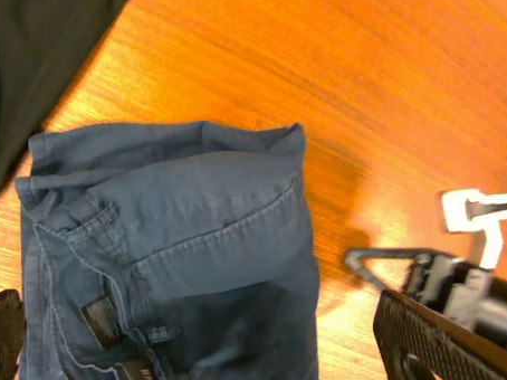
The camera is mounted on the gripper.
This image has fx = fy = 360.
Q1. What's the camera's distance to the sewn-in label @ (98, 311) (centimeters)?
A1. The sewn-in label @ (98, 311) sits about 29.2 cm away.

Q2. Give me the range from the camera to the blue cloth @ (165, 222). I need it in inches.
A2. About 11.8 in from the camera.

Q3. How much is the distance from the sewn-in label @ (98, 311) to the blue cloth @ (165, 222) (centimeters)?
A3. About 8.9 cm, straight-line.

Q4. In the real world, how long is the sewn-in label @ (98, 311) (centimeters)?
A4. My estimate is 3.9 cm.

